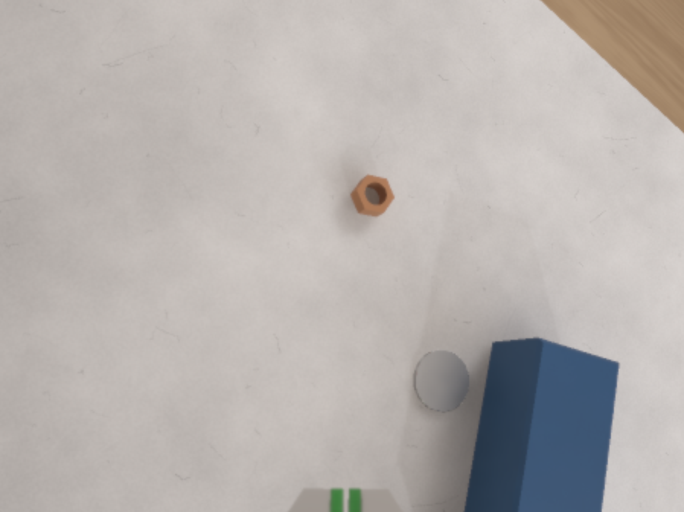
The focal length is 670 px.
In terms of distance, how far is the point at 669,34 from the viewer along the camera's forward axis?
55.92 inches

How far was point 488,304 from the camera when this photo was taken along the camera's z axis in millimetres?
255

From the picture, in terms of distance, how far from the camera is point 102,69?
0.22 m

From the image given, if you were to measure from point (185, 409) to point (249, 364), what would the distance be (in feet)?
0.08

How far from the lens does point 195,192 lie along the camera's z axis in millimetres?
222

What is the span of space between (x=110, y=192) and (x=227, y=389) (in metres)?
0.07

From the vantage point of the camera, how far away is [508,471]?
21.8 centimetres

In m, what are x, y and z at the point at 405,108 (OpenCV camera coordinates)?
(0.025, -0.056, 0.257)

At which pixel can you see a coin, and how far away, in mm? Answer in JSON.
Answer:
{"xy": [441, 380], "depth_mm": 240}

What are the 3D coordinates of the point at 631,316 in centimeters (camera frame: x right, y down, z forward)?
(12.1, 2.5, 27.8)

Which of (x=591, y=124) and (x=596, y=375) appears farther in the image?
(x=591, y=124)

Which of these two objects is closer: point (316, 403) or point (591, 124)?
point (316, 403)

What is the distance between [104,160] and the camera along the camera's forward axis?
214 mm

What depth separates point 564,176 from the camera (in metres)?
0.28

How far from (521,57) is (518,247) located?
82 mm

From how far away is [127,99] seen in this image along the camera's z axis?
22.0 centimetres

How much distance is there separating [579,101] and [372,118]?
0.10 meters

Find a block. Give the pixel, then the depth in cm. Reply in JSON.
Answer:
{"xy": [540, 456], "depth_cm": 21.6}

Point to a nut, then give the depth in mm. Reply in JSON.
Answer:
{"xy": [381, 192], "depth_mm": 243}

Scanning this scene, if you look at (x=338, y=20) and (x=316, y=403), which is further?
(x=338, y=20)
